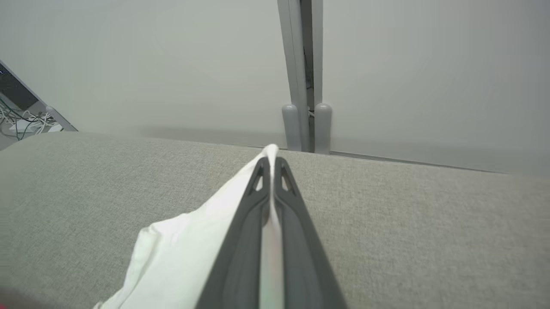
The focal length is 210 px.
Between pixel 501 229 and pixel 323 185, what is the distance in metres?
0.152

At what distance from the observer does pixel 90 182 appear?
27.4 centimetres

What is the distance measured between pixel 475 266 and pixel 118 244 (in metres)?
0.305

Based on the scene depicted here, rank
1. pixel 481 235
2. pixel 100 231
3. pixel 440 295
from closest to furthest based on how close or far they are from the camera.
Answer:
pixel 440 295
pixel 481 235
pixel 100 231

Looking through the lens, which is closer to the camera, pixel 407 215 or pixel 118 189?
pixel 407 215

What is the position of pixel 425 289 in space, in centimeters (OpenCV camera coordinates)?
(10.6, 9.7, 14.3)

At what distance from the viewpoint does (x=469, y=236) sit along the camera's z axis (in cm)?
16.6

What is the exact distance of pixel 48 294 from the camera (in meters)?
0.171

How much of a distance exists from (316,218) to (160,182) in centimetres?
19.0

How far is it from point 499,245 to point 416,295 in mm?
86

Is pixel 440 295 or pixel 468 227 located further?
pixel 468 227

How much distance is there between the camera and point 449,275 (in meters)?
0.147

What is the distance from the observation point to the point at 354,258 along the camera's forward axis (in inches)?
6.46

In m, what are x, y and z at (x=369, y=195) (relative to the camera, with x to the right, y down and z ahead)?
(0.092, 0.042, 0.205)

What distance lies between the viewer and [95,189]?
0.262 metres

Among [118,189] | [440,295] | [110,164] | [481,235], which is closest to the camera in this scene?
[440,295]

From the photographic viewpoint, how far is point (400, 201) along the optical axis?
0.197 meters

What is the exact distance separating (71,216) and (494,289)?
39.8cm

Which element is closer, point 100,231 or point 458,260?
point 458,260

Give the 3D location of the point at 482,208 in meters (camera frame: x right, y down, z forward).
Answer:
(0.189, 0.051, 0.183)

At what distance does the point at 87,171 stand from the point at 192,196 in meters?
0.189

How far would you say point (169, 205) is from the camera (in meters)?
0.227

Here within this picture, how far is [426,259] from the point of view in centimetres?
15.7
